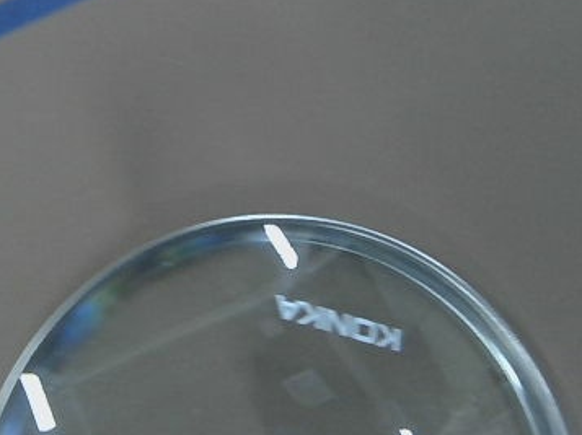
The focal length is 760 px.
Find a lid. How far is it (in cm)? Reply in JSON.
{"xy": [266, 370], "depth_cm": 23.0}
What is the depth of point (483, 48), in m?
0.252
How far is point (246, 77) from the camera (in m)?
0.244
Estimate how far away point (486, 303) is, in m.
0.239
